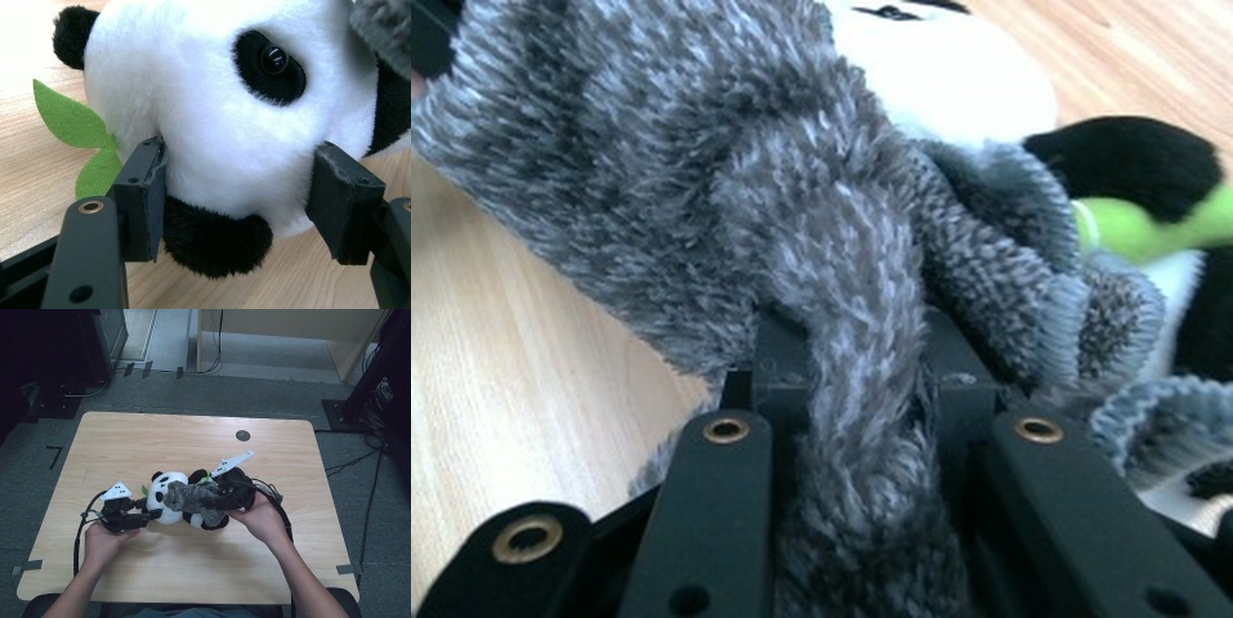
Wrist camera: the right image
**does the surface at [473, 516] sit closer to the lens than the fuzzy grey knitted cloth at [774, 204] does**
No.

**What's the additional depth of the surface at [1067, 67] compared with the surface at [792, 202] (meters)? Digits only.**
0.192

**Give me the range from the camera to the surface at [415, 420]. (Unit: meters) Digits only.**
0.255

